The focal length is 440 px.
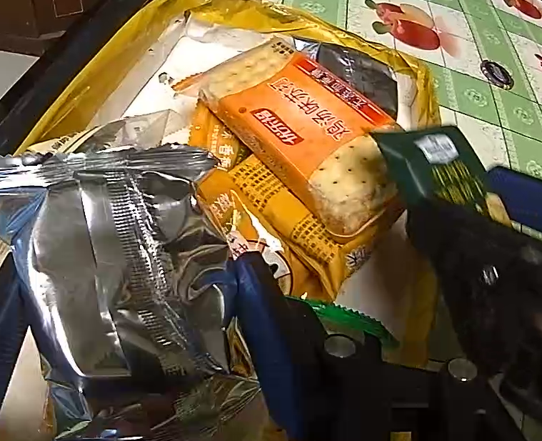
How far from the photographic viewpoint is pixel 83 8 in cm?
130.3

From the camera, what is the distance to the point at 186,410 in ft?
0.339

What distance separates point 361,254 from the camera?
0.192m

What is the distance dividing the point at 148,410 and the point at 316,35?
257 millimetres

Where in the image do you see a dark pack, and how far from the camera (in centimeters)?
(358, 71), 25.7 centimeters

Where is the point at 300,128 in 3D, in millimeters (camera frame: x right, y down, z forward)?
(14, -38, 186)

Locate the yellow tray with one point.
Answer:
(294,18)

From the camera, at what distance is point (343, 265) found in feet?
0.604

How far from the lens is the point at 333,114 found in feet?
0.625

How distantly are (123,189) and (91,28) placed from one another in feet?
0.819

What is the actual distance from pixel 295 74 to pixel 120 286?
0.476 ft

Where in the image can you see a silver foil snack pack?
(112,271)

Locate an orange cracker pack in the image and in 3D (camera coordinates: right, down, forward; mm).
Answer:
(305, 129), at (15, -38, 186)

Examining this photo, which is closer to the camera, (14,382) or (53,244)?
(53,244)

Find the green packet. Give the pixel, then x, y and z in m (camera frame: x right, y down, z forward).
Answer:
(437, 168), at (0.062, -0.016, 0.153)

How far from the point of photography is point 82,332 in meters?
0.091

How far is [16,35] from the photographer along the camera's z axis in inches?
49.93

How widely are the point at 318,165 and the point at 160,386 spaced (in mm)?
109

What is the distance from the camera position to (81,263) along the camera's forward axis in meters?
0.097

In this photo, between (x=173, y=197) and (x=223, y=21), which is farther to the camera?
(x=223, y=21)

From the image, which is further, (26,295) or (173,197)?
(173,197)

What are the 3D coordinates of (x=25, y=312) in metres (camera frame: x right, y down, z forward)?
(-0.057, 0.024, 0.093)
